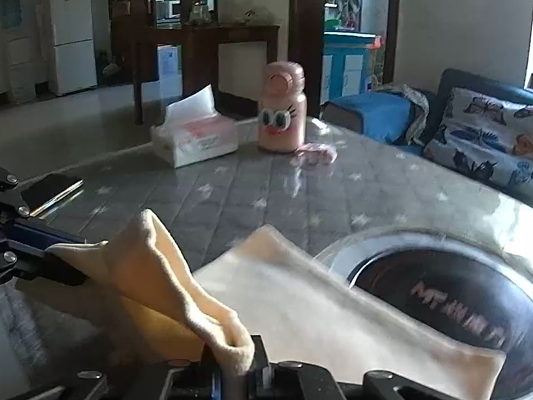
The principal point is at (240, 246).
**Question:** Suppose the camera sits at the origin with axes x right, y down, z forward. Where, in cm, is the pink bottle?
**Answer:** (8.1, -23.8, 64.4)

